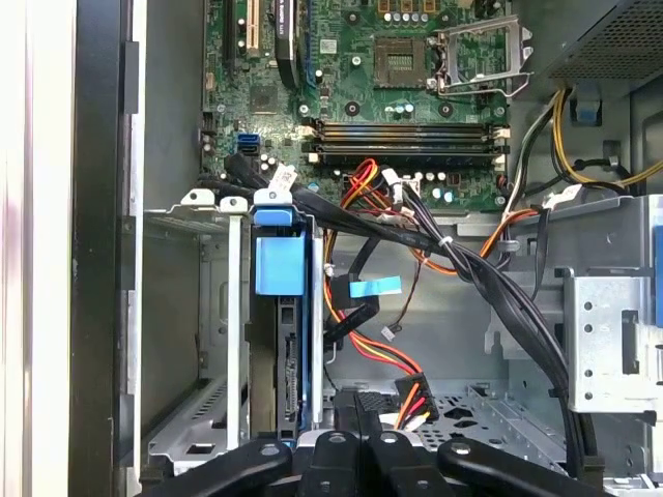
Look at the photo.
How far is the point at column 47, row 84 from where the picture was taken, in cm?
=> Roughly 34.9 centimeters
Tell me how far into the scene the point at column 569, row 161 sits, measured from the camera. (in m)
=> Roughly 0.339 meters
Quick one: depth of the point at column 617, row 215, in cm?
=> Roughly 20.3 centimeters
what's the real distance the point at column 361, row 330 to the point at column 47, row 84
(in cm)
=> Roughly 34.1 centimeters
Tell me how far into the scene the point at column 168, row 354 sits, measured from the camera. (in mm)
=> Roughly 259 millimeters
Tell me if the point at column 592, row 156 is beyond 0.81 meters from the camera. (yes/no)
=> No
